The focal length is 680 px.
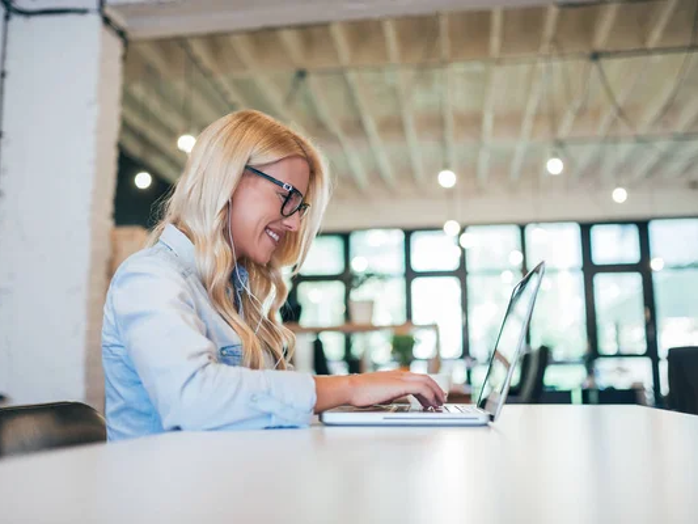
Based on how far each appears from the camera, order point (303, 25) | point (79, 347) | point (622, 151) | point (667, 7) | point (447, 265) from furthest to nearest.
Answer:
point (447, 265) > point (622, 151) > point (667, 7) > point (303, 25) > point (79, 347)

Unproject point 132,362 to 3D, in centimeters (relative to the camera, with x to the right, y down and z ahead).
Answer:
(-38, 17, 117)

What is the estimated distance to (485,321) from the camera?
1077 cm

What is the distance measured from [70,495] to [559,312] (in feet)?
35.3

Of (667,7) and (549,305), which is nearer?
(667,7)

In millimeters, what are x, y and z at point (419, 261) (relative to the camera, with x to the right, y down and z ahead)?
(1153, -11, 11070)

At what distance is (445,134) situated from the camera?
8.09m

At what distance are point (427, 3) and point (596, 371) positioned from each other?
800 centimetres

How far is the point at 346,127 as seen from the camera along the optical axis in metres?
8.04

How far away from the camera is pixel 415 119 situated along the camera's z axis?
317 inches

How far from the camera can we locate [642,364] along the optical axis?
1029 cm

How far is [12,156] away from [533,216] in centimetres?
871

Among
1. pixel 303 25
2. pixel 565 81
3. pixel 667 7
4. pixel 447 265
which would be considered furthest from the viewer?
pixel 447 265

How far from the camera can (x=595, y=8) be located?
17.6 feet

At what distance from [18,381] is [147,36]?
79.5 inches

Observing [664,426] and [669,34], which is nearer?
[664,426]

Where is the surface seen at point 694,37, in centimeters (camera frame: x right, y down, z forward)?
(283, -184, 561)

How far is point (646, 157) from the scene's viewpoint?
946 cm

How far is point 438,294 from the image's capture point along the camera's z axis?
10952mm

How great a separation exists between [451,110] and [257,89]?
2075 millimetres

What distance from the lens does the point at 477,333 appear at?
35.2ft

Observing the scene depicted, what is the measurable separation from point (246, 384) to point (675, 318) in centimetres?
1075

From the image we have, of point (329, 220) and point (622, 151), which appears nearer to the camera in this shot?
point (622, 151)
